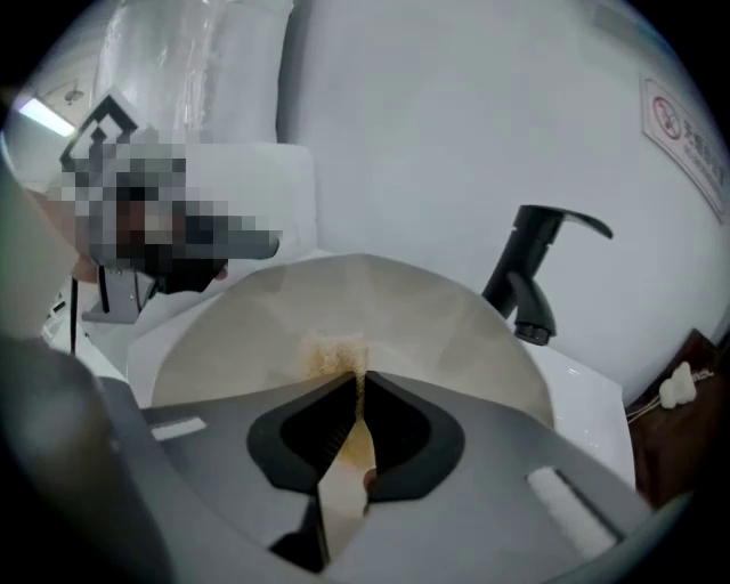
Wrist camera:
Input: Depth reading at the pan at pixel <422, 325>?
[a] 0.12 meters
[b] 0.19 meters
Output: b
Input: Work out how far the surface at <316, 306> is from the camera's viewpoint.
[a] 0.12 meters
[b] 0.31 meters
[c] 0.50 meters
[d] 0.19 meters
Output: d
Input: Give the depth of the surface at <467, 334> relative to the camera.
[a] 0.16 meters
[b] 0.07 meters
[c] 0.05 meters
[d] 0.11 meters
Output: a
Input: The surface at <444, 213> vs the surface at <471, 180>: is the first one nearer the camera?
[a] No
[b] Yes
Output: a
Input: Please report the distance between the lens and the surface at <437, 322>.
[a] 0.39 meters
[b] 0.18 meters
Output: b
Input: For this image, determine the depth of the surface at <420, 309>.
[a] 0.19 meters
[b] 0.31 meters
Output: a
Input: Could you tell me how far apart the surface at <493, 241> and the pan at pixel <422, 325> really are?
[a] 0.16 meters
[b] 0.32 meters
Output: a
